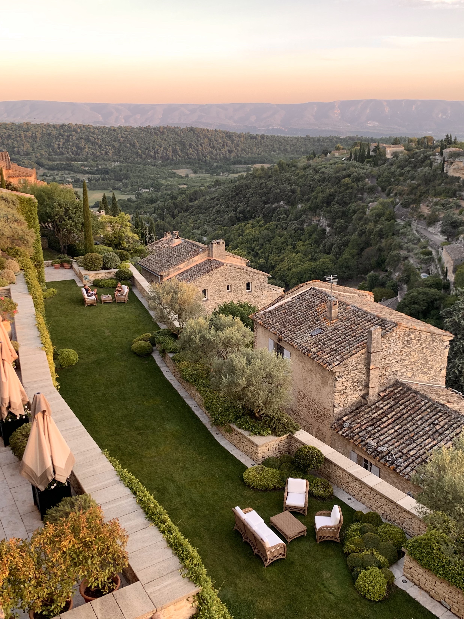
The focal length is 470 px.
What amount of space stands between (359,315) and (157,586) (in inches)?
560

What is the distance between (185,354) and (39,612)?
13.0 meters

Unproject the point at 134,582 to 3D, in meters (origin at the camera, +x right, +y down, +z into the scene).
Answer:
(-1.65, 4.62, 7.95)

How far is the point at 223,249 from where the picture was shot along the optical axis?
36.4 metres

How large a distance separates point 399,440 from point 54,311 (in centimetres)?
1910

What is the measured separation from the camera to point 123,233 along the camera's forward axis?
42.8 m

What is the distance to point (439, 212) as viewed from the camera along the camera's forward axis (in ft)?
228

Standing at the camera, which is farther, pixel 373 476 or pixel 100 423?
pixel 100 423

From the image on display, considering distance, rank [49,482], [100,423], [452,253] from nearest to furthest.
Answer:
[49,482], [100,423], [452,253]

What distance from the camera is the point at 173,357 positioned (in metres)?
20.2

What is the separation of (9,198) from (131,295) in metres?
9.31

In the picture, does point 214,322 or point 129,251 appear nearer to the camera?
point 214,322

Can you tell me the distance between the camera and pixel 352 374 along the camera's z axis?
17.6 m

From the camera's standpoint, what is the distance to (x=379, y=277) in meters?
66.2

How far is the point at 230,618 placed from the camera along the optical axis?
8.21 meters

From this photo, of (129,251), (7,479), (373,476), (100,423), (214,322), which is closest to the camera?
(7,479)

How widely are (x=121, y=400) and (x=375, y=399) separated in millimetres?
9888

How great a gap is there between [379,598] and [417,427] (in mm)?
7947

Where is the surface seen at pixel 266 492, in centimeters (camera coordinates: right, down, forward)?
(101, 536, 1366)

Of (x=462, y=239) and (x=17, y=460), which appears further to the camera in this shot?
(x=462, y=239)

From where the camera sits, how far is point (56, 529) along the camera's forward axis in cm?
728

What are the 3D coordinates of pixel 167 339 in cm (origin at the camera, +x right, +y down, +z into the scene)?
(-303, 143, 2203)

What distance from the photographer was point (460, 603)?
9.71 metres
